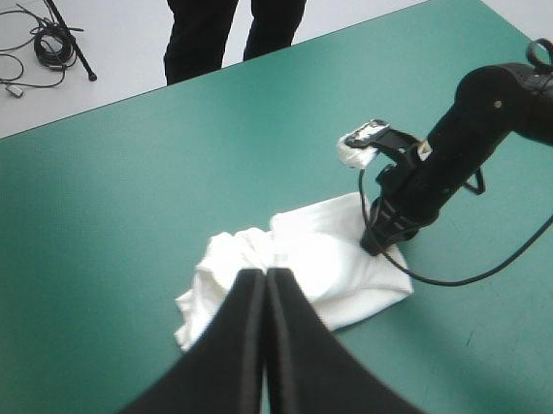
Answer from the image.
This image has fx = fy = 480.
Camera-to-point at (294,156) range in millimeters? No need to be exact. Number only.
655

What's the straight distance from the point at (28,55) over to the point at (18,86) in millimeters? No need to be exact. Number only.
184

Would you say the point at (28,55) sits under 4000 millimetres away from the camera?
Yes.

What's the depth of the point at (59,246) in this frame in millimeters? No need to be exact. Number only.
569

